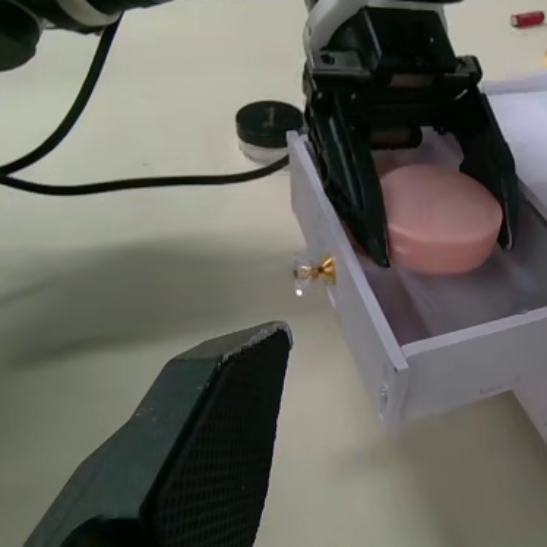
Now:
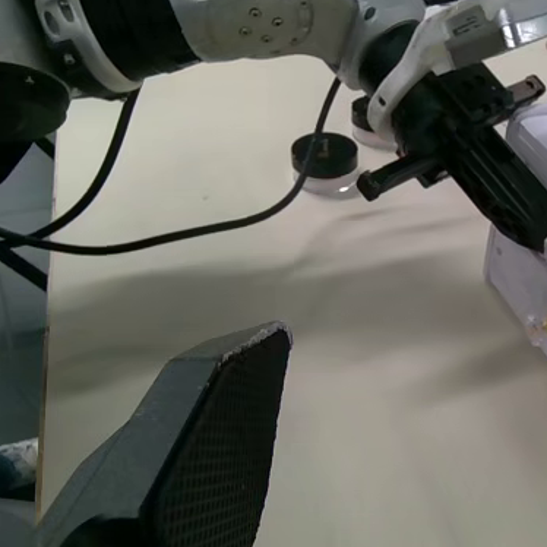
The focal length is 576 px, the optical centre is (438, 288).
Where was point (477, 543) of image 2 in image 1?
[400, 518]
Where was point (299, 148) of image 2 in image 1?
[244, 116]
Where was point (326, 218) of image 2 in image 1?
[273, 194]
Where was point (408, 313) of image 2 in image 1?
hidden
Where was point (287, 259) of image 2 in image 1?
[229, 236]
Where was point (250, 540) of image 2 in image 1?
on the gripper
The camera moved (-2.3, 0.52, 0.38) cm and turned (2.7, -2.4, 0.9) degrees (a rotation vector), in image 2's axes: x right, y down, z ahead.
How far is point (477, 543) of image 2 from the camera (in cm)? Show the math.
Same point in image 1: (400, 518)
Lens distortion: small
Without the rotation = (400, 518) rotated by (-2.7, 2.4, -0.9) degrees = (428, 550)
Disparity in x = 428 - 477 = -49 px
Pixels from centre = 428 - 438 = -10 px
Depth = (focal length * move right - pixels from centre * move ahead) / disparity = (576 * (-2.3) - (-10) * 0.38) / (-49) = (-1324.8 - (-3.8)) / (-49) = -1321 / (-49) = 27.0 cm
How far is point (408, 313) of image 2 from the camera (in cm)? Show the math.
Same point in image 1: hidden, so can't triangulate
Depth by eye ≈ 36.0 cm
